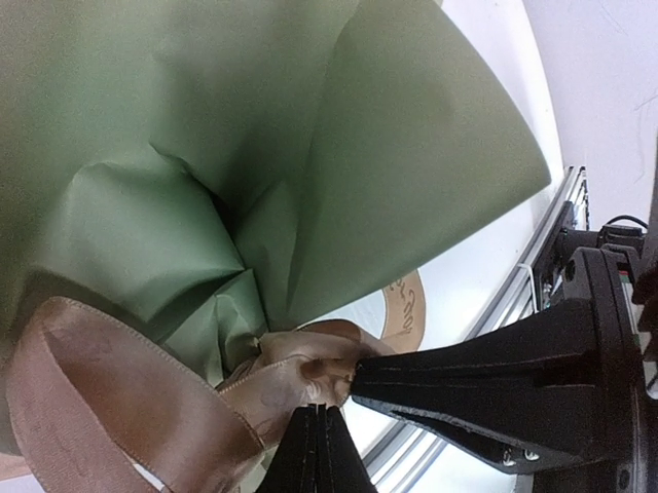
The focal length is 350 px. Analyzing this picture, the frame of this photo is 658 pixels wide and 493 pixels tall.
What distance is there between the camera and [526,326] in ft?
0.31

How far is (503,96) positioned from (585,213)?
632 mm

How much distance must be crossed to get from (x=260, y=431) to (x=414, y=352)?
0.05 metres

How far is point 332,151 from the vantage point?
0.10 meters

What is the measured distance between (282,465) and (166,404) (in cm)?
2.8

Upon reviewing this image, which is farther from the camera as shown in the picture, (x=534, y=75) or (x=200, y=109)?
(x=534, y=75)

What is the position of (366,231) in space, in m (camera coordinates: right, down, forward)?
(0.012, -0.002, 0.093)

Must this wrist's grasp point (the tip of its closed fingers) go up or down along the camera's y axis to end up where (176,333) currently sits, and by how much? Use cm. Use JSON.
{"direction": "up", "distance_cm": 2.5}

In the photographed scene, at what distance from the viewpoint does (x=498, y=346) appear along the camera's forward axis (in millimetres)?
94

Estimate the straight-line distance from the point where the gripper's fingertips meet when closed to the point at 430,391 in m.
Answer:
0.03

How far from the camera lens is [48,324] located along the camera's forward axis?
0.203ft

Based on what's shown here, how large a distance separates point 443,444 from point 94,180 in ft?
1.11

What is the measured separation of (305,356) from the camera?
0.11 meters

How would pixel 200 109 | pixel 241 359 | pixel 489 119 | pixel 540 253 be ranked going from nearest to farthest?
1. pixel 489 119
2. pixel 200 109
3. pixel 241 359
4. pixel 540 253

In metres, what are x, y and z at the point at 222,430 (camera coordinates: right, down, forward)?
(-0.023, 0.045, 0.071)

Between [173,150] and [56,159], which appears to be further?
[173,150]

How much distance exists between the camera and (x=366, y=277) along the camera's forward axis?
3.80 inches

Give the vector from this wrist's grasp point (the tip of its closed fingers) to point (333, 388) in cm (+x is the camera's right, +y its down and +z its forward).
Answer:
(0.4, -0.3, 1.4)

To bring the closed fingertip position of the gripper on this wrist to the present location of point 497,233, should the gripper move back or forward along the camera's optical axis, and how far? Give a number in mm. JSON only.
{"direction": "forward", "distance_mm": 228}

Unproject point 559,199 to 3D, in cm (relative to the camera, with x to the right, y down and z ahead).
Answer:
(36.1, -6.1, 44.1)

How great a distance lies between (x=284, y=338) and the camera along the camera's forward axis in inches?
4.29

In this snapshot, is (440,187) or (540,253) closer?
(440,187)

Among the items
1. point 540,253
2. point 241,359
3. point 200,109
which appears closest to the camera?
point 200,109

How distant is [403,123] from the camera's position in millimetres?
79

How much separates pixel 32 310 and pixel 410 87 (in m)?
0.11

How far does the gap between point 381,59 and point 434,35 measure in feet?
0.05

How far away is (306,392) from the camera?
0.328 feet
